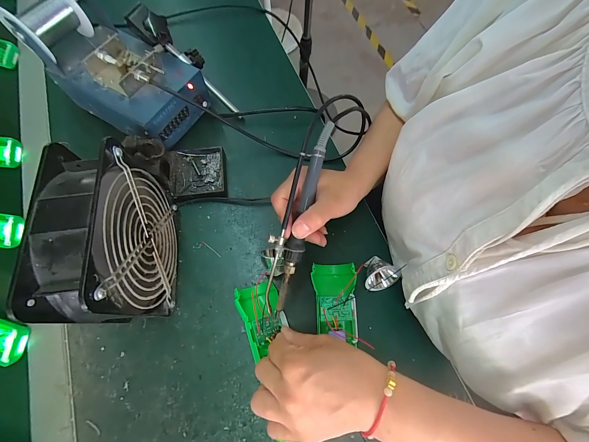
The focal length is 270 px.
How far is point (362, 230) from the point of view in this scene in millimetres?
356

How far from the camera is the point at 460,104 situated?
21.8 centimetres

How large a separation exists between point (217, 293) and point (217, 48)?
0.469 m

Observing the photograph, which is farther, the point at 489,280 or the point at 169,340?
the point at 169,340

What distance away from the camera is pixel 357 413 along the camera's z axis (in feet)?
0.662

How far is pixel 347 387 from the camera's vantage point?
7.97 inches

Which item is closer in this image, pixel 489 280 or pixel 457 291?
pixel 489 280

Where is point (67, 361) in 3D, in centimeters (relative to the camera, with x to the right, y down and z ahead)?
(-24.4, 15.0, 28.5)

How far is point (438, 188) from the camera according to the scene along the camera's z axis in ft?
0.760

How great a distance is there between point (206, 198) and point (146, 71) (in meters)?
0.162

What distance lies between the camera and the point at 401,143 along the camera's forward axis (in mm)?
288

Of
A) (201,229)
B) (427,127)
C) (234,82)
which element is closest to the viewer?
(427,127)

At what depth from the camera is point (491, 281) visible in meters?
0.196

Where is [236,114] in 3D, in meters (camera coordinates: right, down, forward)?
(-0.086, -0.158, 0.395)

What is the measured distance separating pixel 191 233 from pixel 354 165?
0.223 meters

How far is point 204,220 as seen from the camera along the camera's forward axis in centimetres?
35.1

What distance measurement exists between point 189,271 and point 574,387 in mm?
346

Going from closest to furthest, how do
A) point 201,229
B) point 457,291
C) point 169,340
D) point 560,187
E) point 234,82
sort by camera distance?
point 560,187 < point 457,291 < point 169,340 < point 201,229 < point 234,82

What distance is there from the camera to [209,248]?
33.9 cm

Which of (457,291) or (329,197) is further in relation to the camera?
(329,197)

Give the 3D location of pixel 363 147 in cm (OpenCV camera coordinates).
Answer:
(8.9, -9.5, 34.5)

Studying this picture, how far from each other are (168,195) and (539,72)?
1.182 feet

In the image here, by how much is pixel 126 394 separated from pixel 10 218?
248 millimetres
